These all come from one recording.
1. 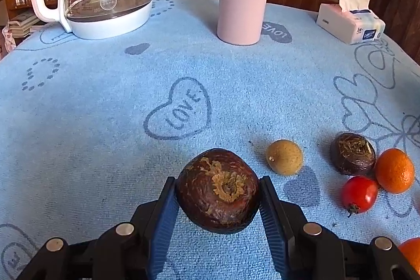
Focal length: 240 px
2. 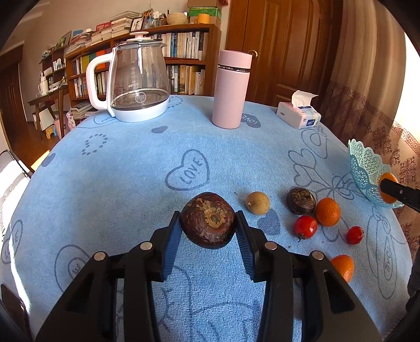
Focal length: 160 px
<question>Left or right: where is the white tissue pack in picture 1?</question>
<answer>right</answer>
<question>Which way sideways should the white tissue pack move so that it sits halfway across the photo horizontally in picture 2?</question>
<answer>left</answer>
